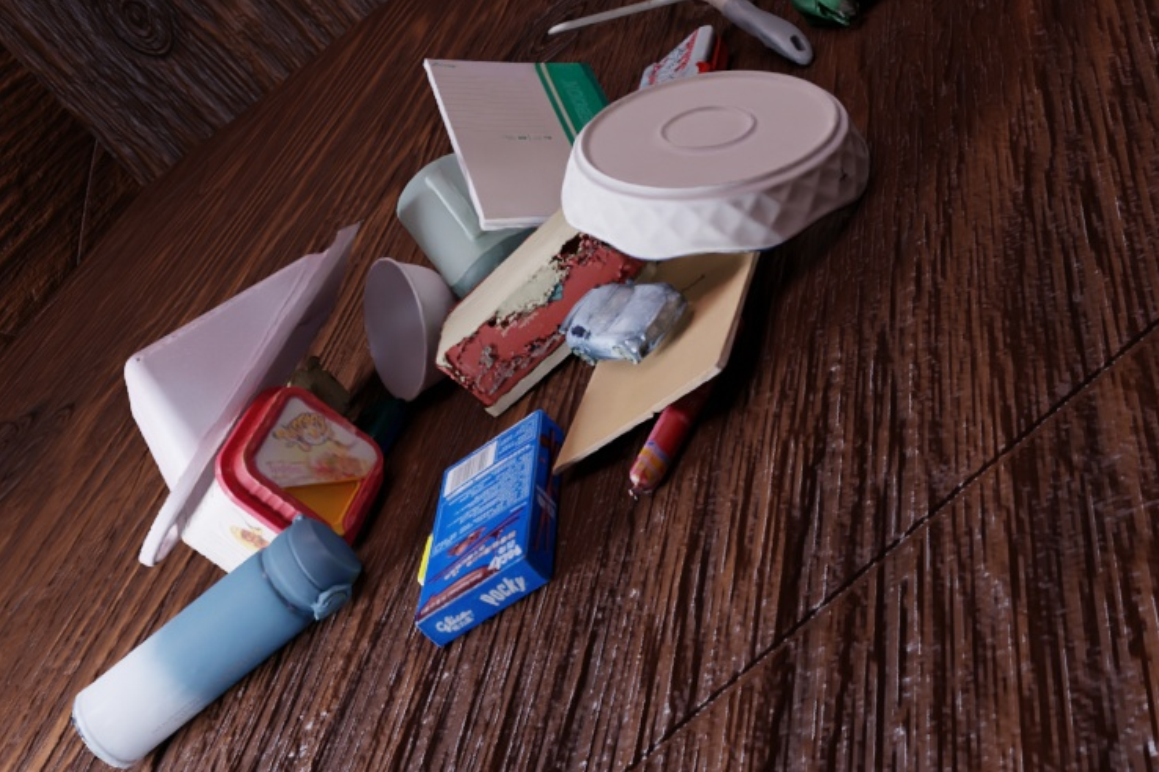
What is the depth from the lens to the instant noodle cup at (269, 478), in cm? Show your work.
Edges: (333, 409), (224, 572)
Real span across the line of sight: about 14.7 cm
Span in the image = sqrt((333 - 224)^2 + (572 - 409)^2) = 196 px
Focal length: about 1440 px
Depth = focal length * real span / span in the image = 1440 * 14.7 / 196 = 108.0 cm
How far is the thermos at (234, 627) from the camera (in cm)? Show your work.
Edges: (88, 748), (346, 542)
Real span across the line of sight: about 22.7 cm
Span in the image = sqrt((346 - 88)^2 + (748 - 542)^2) = 330 px
Depth = focal length * real span / span in the image = 1440 * 22.7 / 330 = 99.1 cm
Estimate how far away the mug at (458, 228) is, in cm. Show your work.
Edges: (412, 177), (499, 265)
Real span across the line of sight: about 9.8 cm
Span in the image = sqrt((499 - 412)^2 + (265 - 177)^2) = 124 px
Depth = focal length * real span / span in the image = 1440 * 9.8 / 124 = 113.8 cm
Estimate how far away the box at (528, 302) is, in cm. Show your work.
Edges: (458, 384), (601, 241)
Real span across the line of sight: about 14.7 cm
Span in the image = sqrt((601 - 458)^2 + (384 - 241)^2) = 202 px
Depth = focal length * real span / span in the image = 1440 * 14.7 / 202 = 104.8 cm
